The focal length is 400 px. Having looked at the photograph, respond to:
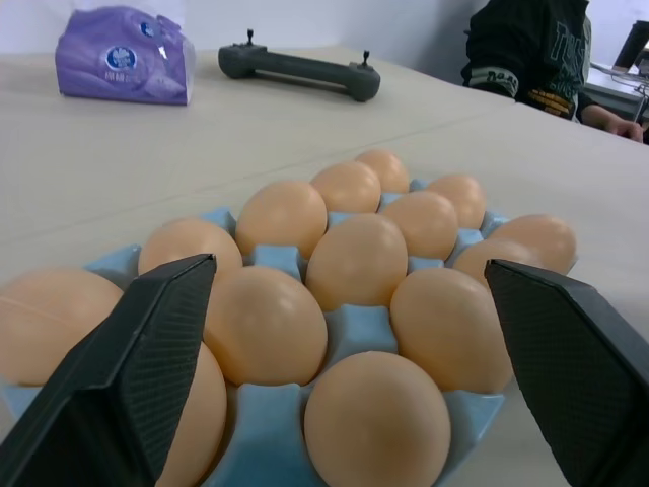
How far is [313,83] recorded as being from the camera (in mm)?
568

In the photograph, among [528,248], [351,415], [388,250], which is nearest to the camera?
[351,415]

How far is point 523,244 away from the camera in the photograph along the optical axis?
191 millimetres

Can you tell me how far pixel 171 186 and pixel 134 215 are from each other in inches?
1.72

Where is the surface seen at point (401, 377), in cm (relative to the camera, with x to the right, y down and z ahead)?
(2.1, 3.5, 10.5)

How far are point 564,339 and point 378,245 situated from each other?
0.09 meters

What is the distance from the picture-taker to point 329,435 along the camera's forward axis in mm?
98

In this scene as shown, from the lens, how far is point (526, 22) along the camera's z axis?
3.209 ft

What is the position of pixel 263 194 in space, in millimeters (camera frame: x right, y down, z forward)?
(-27, -23, 180)

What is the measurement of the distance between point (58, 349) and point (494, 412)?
12.9 cm

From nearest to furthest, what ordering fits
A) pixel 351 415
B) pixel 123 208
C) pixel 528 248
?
pixel 351 415 → pixel 528 248 → pixel 123 208

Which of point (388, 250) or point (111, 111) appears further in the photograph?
point (111, 111)

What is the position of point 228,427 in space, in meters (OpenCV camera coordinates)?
(-0.025, 0.050, 0.108)

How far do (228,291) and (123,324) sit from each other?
0.06 meters

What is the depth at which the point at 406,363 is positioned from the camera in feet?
0.37

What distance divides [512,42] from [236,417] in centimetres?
115.3

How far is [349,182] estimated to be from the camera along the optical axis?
0.682 ft

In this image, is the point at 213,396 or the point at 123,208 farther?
the point at 123,208

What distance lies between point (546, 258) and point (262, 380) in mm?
147

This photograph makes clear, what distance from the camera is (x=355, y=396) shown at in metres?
0.10

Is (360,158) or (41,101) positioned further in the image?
(41,101)

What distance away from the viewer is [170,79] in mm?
396

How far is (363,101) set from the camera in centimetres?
52.6
